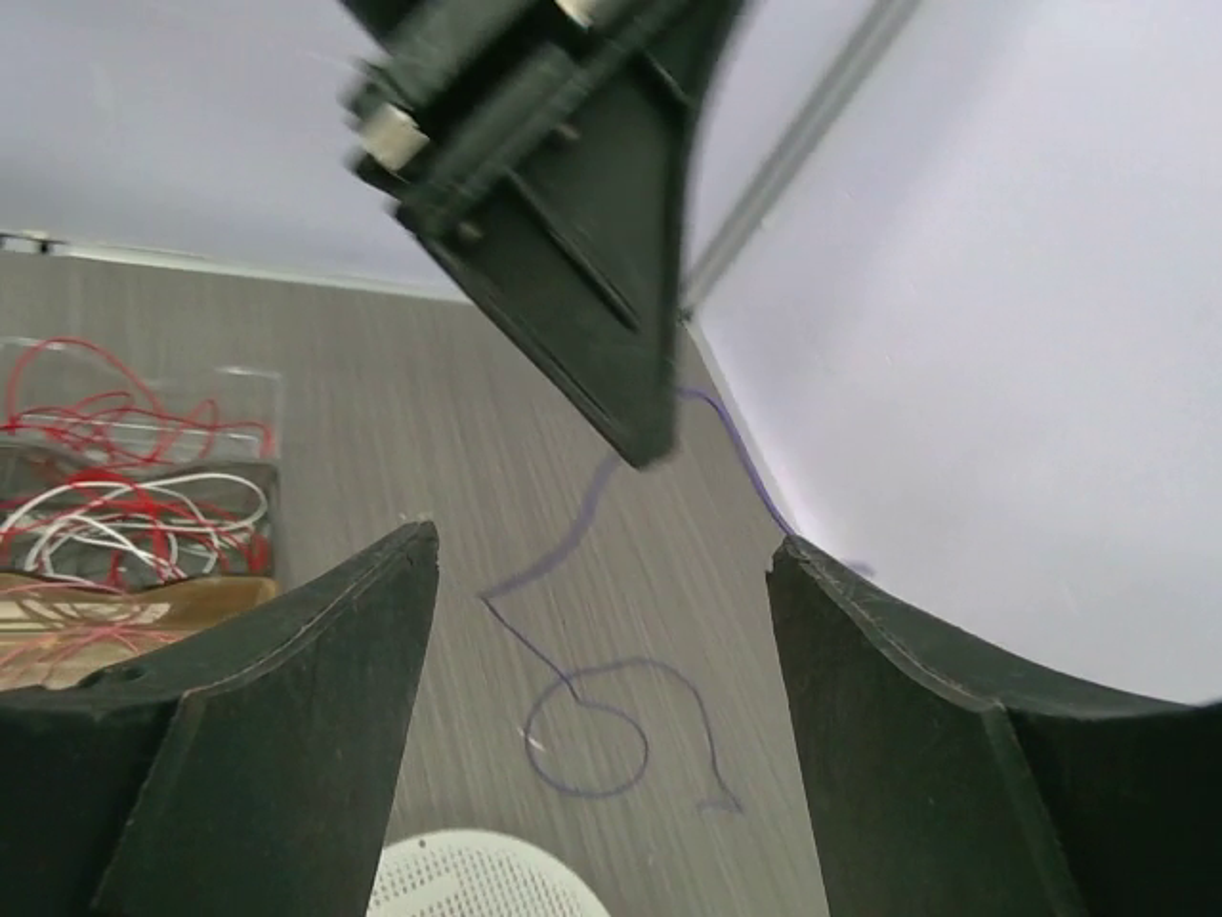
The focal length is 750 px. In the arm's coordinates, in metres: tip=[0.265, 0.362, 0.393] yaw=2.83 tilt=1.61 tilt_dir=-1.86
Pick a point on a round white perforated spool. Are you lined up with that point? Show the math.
Round white perforated spool: pixel (447, 874)
Going straight down, the gripper lands at: (288, 913)
Offset right in the picture: about 0.065 m
Offset up in the picture: about 0.013 m
Picture right, in the arm's axes = (cos(yaw), sin(yaw)) = (cos(2.83), sin(2.83)) = (-0.952, 0.307)
Picture up, in the arm's axes = (-sin(yaw), cos(yaw)) = (-0.307, -0.952)
Move = offset right * picture right + offset up * picture up = 0.065 * (-0.952, 0.307) + 0.013 * (-0.307, -0.952) = (-0.066, 0.008) m
Target = tip + move = (0.265, 0.362) + (-0.066, 0.008) = (0.199, 0.370) m
Distance to move = sqrt((-0.066)^2 + 0.008^2) = 0.066 m
Lined up (within 0.02 m)? 0.066 >= 0.02, so no
